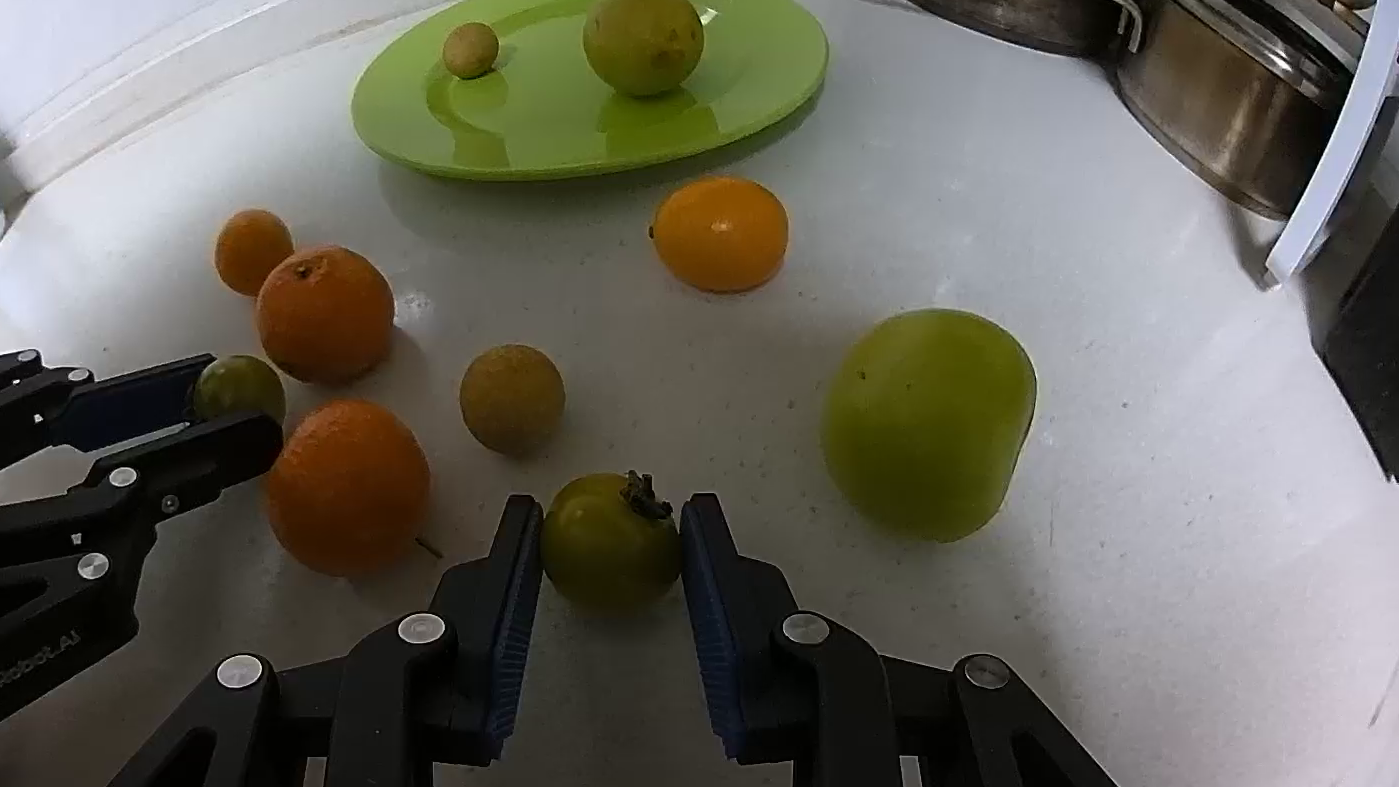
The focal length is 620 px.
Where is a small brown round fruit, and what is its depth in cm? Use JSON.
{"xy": [510, 396], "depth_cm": 14.1}
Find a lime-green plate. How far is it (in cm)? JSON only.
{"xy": [538, 116], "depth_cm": 24.7}
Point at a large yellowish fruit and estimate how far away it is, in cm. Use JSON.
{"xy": [643, 30], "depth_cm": 21.4}
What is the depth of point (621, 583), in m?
0.108
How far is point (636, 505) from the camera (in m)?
0.112
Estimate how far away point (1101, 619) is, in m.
0.103
